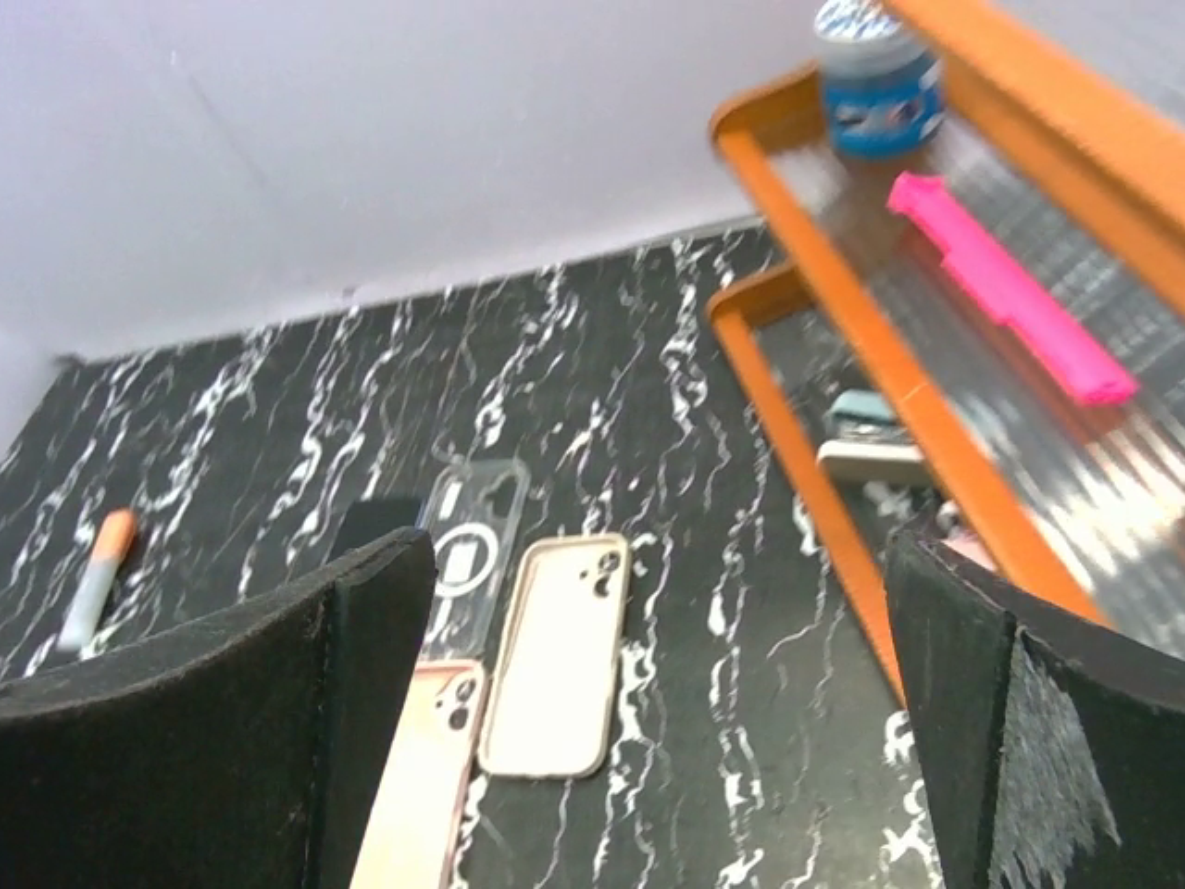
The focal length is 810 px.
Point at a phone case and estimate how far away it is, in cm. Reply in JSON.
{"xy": [556, 665], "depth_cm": 48.9}
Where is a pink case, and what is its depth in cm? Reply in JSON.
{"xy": [982, 267], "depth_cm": 35.7}
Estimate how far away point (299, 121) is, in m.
0.664
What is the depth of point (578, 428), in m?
0.604
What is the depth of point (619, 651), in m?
0.485
